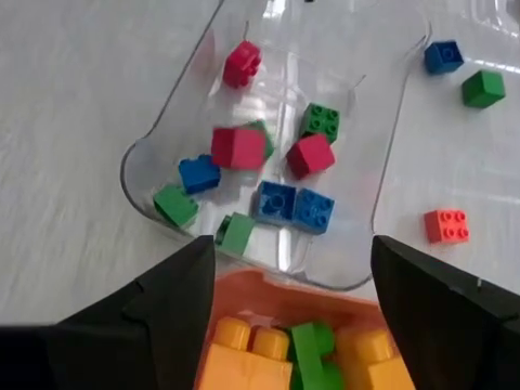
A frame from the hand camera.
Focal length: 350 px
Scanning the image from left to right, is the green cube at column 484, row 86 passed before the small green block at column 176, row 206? no
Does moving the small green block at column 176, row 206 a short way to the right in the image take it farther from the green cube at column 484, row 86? no
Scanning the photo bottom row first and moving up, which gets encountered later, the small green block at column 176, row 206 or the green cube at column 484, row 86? the green cube
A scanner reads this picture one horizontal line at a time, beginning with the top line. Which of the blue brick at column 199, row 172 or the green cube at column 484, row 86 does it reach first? the green cube
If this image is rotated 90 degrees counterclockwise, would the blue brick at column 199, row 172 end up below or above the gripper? below
